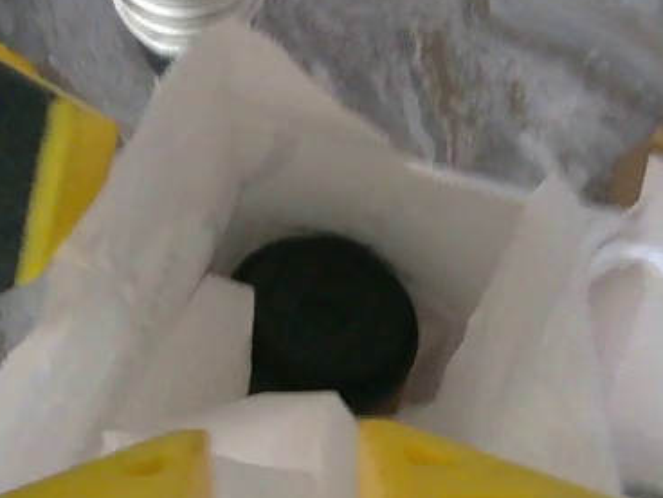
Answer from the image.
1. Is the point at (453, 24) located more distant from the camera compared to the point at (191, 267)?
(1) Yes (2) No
1
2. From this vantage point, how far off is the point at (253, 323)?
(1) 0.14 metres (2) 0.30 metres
2
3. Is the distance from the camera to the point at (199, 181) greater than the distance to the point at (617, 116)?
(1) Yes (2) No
2
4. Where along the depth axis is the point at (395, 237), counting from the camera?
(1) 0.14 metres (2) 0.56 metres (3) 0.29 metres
3
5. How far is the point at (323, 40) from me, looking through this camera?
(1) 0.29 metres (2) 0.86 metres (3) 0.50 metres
3
